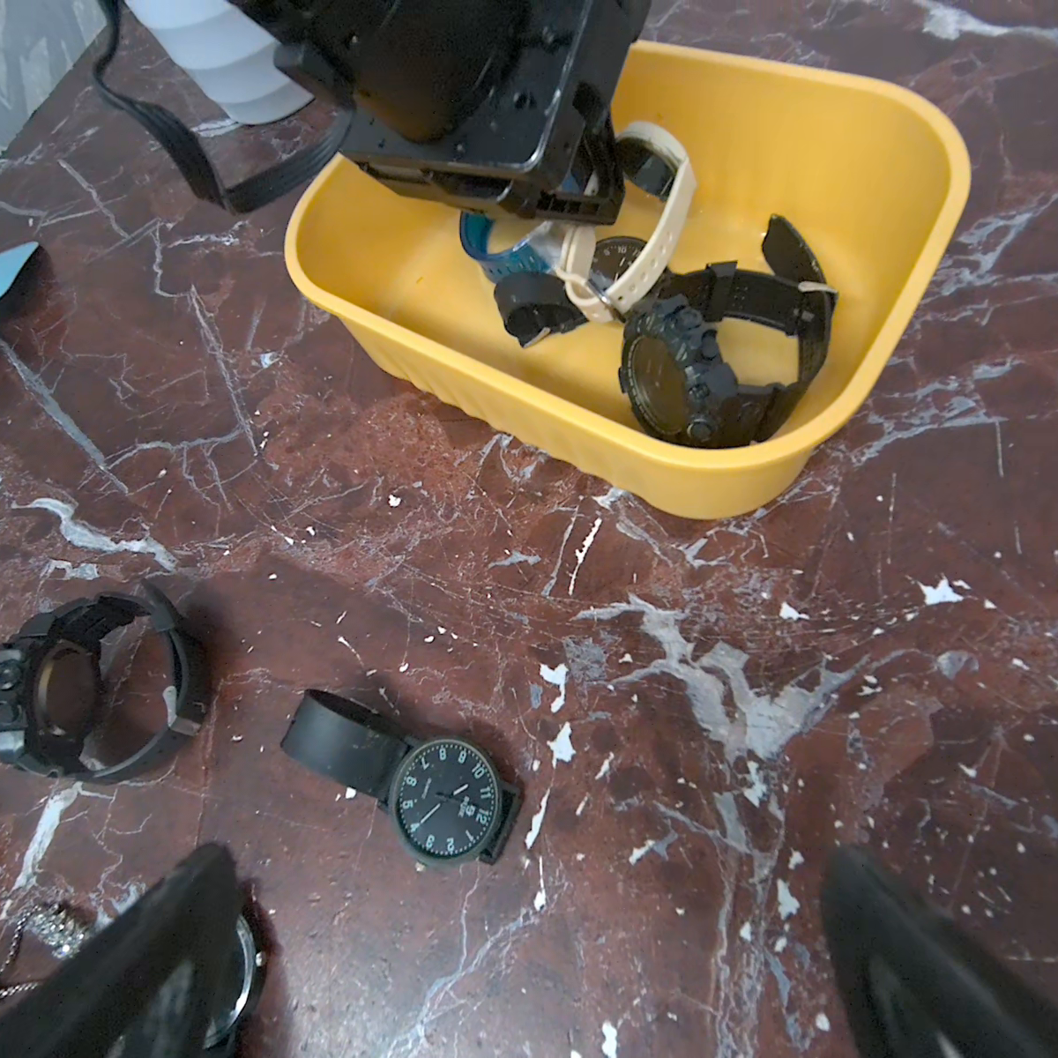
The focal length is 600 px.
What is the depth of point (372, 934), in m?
0.21
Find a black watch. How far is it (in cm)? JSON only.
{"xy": [435, 784], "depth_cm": 21.3}
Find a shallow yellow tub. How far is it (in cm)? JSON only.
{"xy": [840, 152], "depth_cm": 23.5}
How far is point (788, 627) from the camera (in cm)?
21.6
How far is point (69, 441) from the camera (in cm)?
34.1
